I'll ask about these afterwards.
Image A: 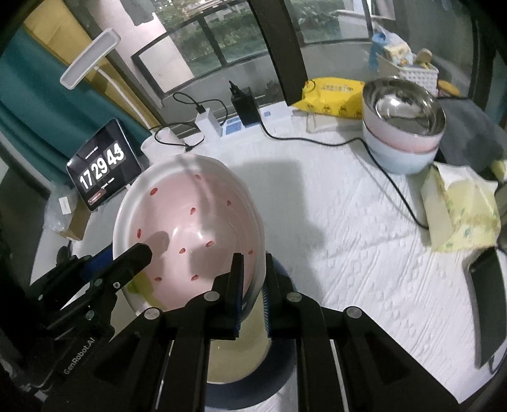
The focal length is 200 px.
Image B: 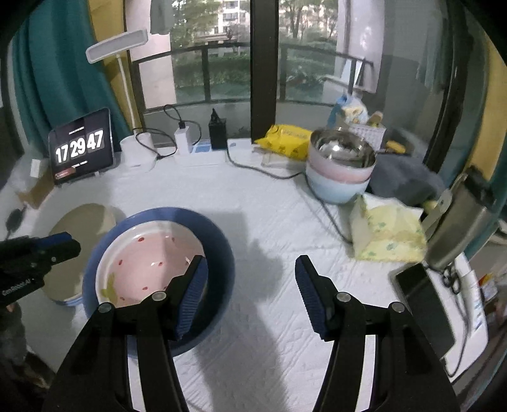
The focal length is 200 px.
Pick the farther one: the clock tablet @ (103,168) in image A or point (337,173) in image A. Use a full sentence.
Of the clock tablet @ (103,168) in image A and point (337,173) in image A, the camera is farther from the clock tablet @ (103,168) in image A.
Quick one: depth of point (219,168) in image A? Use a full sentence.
The camera sees point (219,168) in image A at a depth of 0.121 meters.
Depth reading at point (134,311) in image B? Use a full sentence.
From where the picture was taken, point (134,311) in image B is about 0.065 meters away.
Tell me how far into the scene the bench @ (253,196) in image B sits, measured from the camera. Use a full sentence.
The bench @ (253,196) in image B has a depth from the camera of 0.354 meters.
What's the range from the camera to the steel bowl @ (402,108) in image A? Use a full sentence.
The depth at the steel bowl @ (402,108) in image A is 0.177 meters.
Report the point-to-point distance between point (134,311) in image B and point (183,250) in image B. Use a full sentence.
Point (134,311) in image B and point (183,250) in image B sit about 0.130 meters from each other.
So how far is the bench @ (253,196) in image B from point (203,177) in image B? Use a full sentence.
In the real scene, the bench @ (253,196) in image B and point (203,177) in image B are separated by 0.125 meters, point to point.
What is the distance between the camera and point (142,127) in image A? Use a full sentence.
The camera sees point (142,127) in image A at a depth of 0.417 meters.
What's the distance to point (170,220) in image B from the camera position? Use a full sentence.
Seen from the camera, point (170,220) in image B lies at a depth of 0.212 meters.
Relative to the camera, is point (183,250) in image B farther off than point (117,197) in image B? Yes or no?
No
